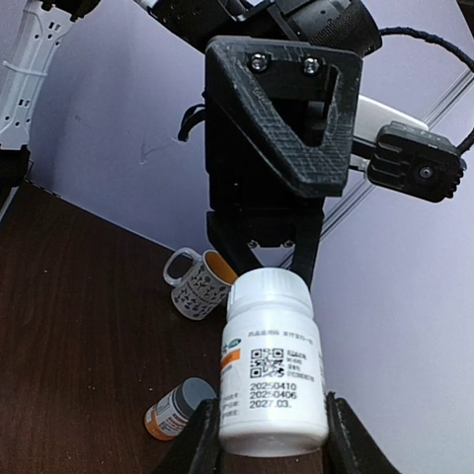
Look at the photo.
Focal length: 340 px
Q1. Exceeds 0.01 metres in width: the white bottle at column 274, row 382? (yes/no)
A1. yes

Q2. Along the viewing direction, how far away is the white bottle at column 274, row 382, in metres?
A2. 0.080

